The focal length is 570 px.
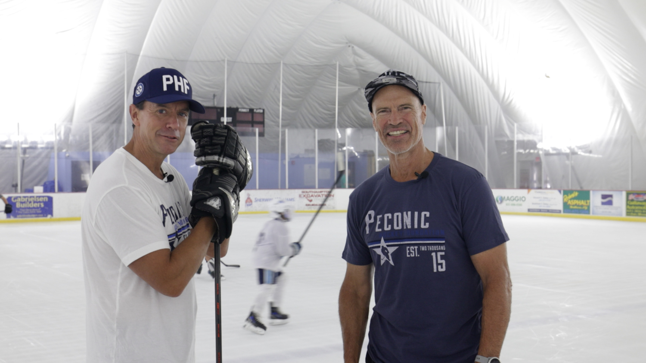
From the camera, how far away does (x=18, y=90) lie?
21.6 m

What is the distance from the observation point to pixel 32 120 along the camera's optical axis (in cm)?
2231

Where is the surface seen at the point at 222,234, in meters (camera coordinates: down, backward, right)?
(0.17, -1.89, -0.33)

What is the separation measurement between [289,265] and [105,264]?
290 inches

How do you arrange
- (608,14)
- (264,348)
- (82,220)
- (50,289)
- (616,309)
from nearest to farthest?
(82,220) < (264,348) < (616,309) < (50,289) < (608,14)

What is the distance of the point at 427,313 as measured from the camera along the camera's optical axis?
185 cm

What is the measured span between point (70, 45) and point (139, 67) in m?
2.65

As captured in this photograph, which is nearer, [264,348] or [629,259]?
[264,348]

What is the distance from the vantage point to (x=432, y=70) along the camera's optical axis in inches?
1079

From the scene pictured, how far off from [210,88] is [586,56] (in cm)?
1509

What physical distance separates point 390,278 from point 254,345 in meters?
3.21

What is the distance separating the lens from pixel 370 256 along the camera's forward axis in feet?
6.98

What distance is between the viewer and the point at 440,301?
1.83 meters

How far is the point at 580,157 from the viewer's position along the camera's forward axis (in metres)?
21.4

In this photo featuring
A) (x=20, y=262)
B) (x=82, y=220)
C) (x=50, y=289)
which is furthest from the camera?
(x=20, y=262)

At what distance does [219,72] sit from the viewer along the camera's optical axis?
958 inches

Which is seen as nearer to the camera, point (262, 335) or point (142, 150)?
point (142, 150)

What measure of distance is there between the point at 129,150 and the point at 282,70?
23702 millimetres

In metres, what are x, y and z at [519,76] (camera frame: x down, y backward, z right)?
(-4.29, -23.39, 8.04)

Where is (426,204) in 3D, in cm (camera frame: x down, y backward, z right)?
(7, -187, 34)

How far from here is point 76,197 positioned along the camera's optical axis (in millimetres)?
18719

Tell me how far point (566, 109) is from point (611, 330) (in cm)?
1885
